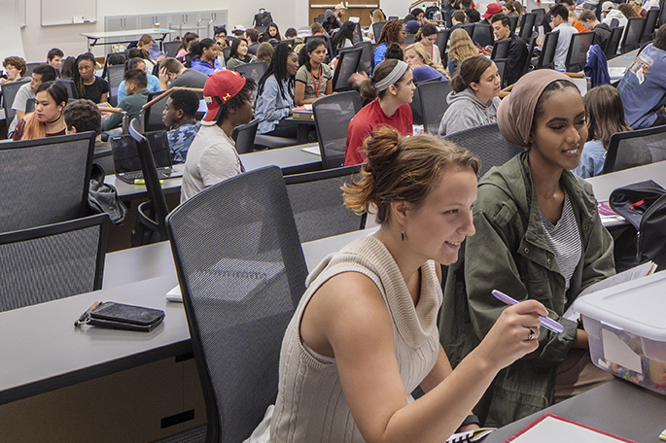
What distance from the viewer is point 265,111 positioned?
27.8 ft

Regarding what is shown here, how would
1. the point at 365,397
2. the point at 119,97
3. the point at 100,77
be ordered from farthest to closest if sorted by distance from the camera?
the point at 100,77 → the point at 119,97 → the point at 365,397

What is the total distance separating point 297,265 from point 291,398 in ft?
1.86

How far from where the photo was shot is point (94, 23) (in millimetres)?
19324

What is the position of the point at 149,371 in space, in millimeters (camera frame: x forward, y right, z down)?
(3278, -541, 446)

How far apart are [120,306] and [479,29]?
394 inches

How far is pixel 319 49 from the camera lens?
945 centimetres

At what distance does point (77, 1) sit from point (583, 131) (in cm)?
1749

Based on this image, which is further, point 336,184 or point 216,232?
point 336,184

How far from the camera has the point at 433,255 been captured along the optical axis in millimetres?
2036

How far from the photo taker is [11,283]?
3.31 meters

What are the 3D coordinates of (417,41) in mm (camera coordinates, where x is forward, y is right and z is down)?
(9628, 790, -1686)

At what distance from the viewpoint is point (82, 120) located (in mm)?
5974

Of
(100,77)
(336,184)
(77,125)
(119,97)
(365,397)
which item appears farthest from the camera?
(100,77)

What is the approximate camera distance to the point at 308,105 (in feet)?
28.0

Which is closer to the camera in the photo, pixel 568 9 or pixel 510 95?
pixel 510 95

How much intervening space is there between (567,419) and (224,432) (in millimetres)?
724

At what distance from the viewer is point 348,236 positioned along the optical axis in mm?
3628

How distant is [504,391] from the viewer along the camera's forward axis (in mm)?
2441

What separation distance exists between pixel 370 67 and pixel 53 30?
32.1ft

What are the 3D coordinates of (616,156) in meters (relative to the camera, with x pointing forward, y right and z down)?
(4.59, 1.28, -0.29)

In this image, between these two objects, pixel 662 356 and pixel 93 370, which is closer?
pixel 662 356

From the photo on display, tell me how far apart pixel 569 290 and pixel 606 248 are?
0.18 m
